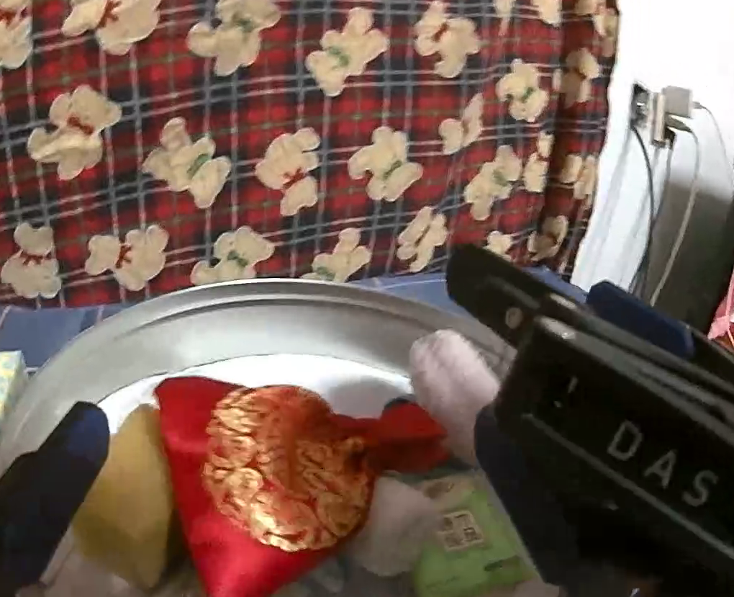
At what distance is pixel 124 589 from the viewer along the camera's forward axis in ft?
0.389

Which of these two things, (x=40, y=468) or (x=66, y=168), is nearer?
(x=40, y=468)

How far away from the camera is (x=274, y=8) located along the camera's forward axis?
29.3 centimetres

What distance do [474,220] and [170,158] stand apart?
0.336 m

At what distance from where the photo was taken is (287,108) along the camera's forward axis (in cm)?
34.6

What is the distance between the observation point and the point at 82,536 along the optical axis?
0.364ft

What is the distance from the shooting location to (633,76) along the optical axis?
0.548 metres

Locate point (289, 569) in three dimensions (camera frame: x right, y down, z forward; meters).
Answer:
(-0.020, 0.081, 0.112)

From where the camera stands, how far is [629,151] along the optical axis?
1.984ft

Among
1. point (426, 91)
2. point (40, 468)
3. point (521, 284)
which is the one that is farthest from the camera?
point (426, 91)

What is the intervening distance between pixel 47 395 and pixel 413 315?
222mm

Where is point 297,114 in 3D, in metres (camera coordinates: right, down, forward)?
(-0.056, -0.158, 0.353)

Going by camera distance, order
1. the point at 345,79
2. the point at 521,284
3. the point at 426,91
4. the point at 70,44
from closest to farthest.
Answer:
the point at 521,284 → the point at 70,44 → the point at 345,79 → the point at 426,91

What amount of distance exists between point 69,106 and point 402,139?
299 millimetres

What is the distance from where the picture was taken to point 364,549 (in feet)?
0.469

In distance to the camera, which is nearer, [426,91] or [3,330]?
[3,330]

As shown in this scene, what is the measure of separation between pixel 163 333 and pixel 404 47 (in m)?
0.325

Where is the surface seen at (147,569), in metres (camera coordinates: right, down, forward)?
(-0.072, 0.097, 0.119)

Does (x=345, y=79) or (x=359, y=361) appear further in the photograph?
(x=345, y=79)

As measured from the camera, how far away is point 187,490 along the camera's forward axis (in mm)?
117

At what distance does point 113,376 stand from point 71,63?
0.229 m

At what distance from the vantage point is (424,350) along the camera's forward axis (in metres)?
0.211

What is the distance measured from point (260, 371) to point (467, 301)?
0.200 m
